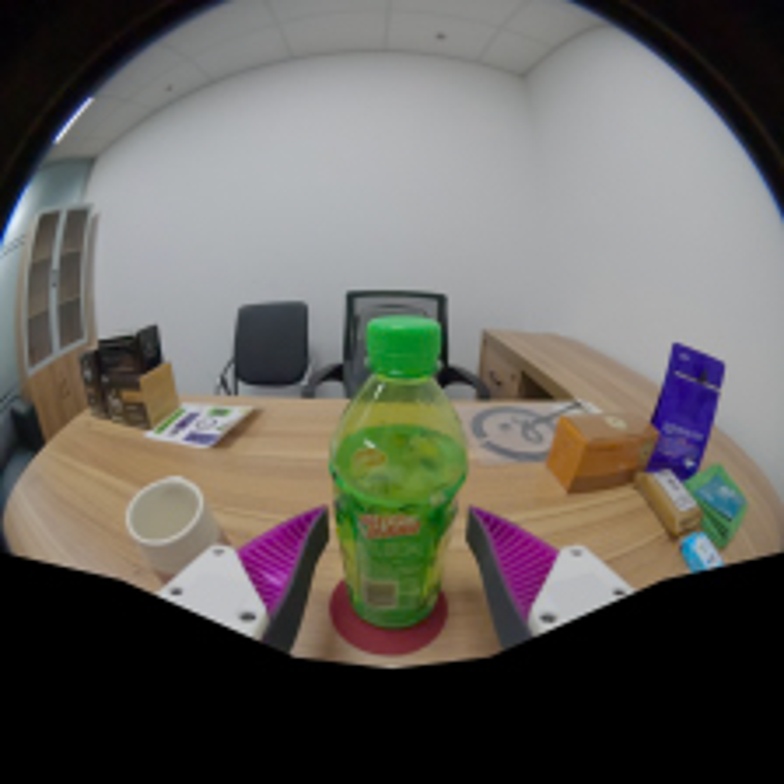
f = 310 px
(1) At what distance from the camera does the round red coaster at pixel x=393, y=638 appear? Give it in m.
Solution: 0.161 meters
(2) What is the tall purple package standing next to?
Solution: An orange-brown box
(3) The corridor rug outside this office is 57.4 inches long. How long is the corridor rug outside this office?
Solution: 57.4 inches
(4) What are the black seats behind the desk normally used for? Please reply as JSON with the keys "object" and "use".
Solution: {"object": "chair", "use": "sitting on"}
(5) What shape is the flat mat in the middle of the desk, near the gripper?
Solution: The mat is round.
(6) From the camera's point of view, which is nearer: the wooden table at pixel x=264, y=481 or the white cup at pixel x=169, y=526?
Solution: the white cup
